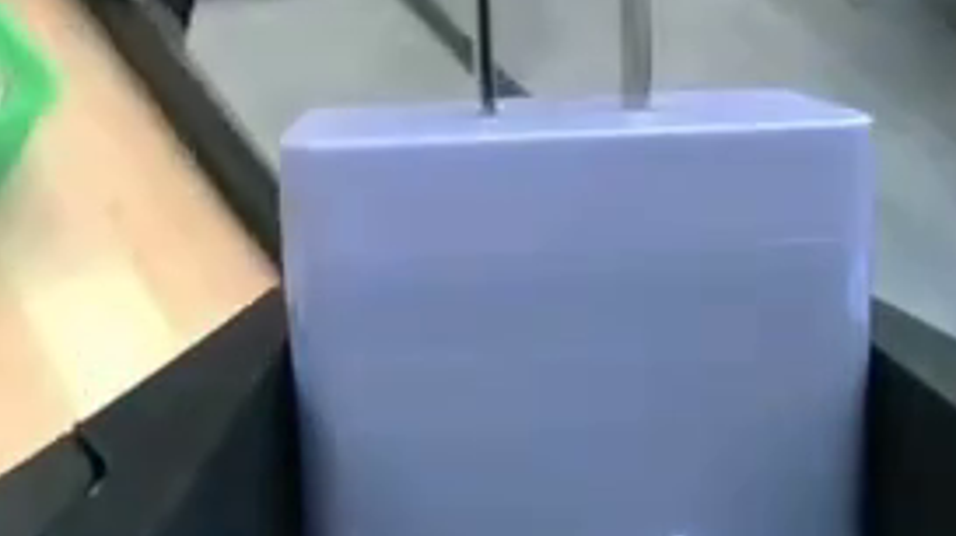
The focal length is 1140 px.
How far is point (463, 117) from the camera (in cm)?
9.1
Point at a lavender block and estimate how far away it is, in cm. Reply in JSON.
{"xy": [579, 310], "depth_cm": 8.5}
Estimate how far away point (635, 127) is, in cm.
8.4
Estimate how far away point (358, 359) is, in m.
0.085
